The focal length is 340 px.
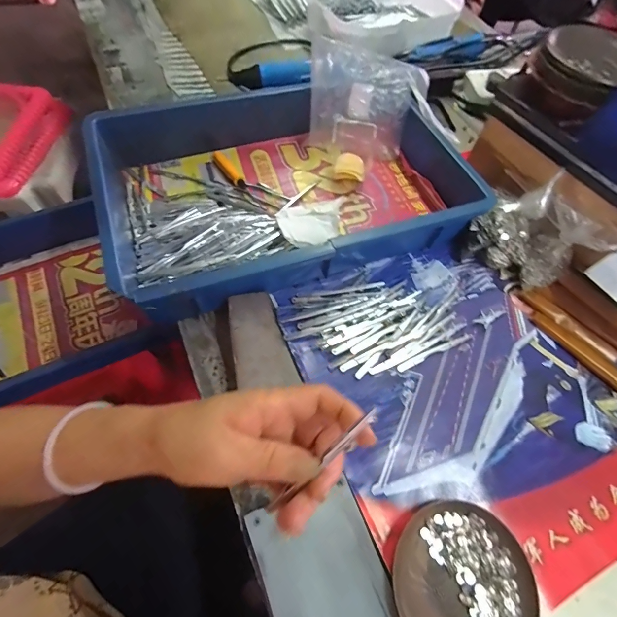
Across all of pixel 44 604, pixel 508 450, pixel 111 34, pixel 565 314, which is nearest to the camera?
pixel 44 604

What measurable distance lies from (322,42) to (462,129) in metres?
0.28

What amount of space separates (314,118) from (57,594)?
0.60 m

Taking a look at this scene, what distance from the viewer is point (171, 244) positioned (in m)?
0.40

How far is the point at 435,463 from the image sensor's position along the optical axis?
1.092 feet

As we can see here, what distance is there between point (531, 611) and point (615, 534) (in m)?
0.12

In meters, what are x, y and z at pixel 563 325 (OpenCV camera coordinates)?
(0.306, 0.020, 0.415)

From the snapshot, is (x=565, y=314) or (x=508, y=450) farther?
(x=565, y=314)

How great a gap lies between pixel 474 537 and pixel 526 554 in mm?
55

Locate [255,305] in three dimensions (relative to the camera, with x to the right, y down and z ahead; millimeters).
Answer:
(-57, -3, 367)

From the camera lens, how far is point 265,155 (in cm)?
51.3

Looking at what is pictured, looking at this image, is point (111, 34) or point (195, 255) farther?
point (111, 34)

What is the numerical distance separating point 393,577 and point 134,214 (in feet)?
1.54

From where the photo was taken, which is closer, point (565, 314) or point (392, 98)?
point (565, 314)

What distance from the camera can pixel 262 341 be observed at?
349 mm

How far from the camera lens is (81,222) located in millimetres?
604

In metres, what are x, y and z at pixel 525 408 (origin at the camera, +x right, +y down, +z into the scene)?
(0.231, 0.107, 0.366)

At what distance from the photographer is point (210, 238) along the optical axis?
38.9 cm

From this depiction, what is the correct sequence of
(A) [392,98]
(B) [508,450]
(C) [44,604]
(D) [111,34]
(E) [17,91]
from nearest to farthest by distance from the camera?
1. (C) [44,604]
2. (B) [508,450]
3. (A) [392,98]
4. (D) [111,34]
5. (E) [17,91]

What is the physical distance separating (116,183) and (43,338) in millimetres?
282

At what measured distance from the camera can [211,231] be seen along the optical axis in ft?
1.28

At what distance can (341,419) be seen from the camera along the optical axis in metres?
0.21

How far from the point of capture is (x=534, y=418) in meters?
0.36
